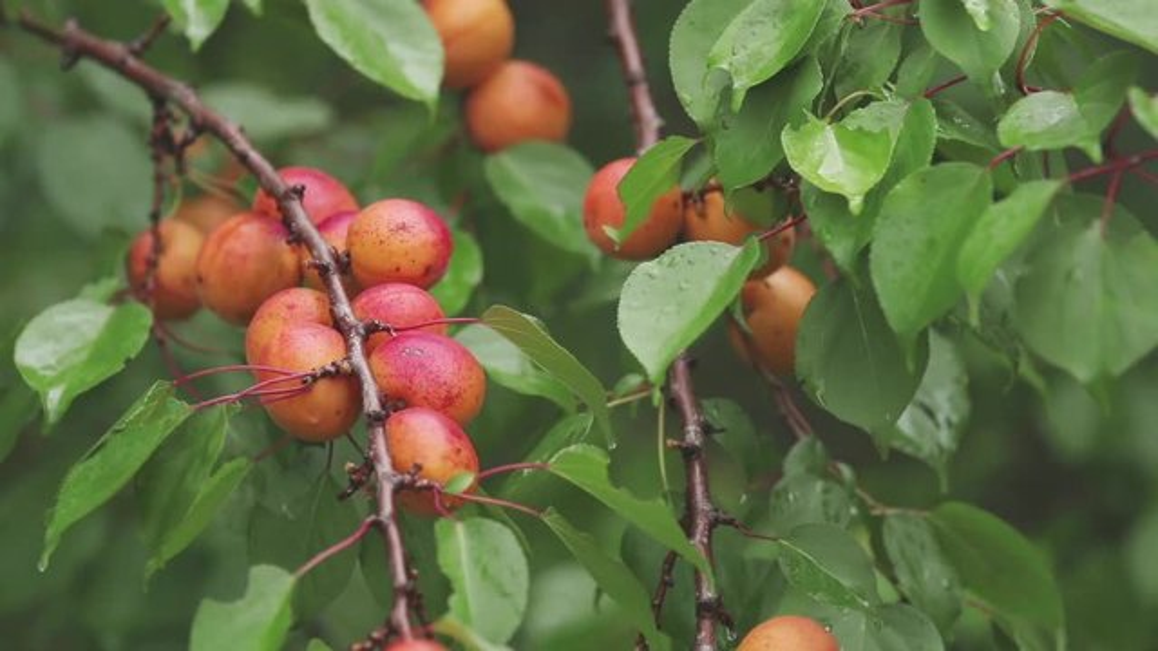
| larger by longest dimension, the green leaf seen at (x=113, y=460) vs the orange apricot seen at (x=429, y=375) | the green leaf |
| width (the red blushed apricot seen at (x=321, y=395)) | 3.9 cm |
| range to the red blushed apricot seen at (x=321, y=395) | 95.0 cm |
